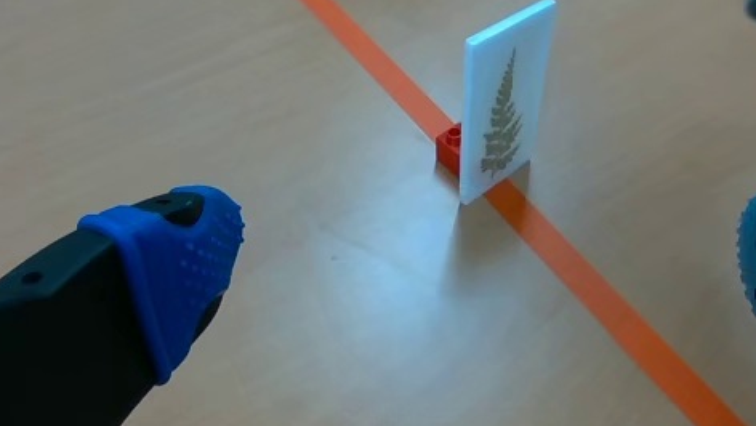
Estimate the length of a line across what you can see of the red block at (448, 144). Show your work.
Physical size ≈ 2.4 cm
Edges: (448, 128), (448, 170)
Apparent size = 170 - 128 = 42 px
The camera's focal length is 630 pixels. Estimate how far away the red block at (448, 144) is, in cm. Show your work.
Depth = focal length × physical size / apparent size = 630 × 2.4 / 42 = 36.0 cm
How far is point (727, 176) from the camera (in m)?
0.377
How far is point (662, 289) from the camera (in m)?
0.333
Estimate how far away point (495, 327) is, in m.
0.316
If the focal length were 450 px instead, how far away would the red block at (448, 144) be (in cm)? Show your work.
Depth = focal length × physical size / apparent size = 450 × 2.4 / 42 = 25.7 cm
